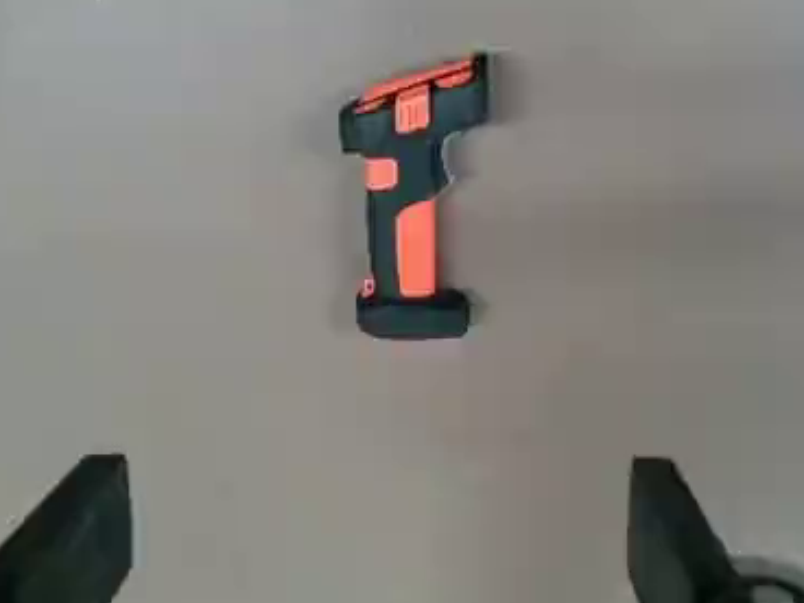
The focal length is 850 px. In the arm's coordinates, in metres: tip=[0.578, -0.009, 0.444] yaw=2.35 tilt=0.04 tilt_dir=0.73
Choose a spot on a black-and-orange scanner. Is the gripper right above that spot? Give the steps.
Black-and-orange scanner: pixel (416, 193)
Where the gripper would land: (428, 171)
Error right in the picture ≈ -0.008 m
Error up in the picture ≈ -0.014 m
Picture right, in the arm's axes = (cos(yaw), sin(yaw)) = (cos(2.35), sin(2.35)) = (-0.703, 0.711)
Picture up, in the arm's axes = (-sin(yaw), cos(yaw)) = (-0.711, -0.703)
Move = error right × picture right + error up × picture up = -0.008 × (-0.703, 0.711) + (-0.014) × (-0.711, -0.703) = (0.016, 0.004) m
Goal = tip + move = (0.578, -0.009) + (0.016, 0.004) = (0.594, -0.005) m
Length of the move = √(0.016² + 0.004²) = 0.016 m
Lined up (within 0.02 m)? 0.016 < 0.02, so yes
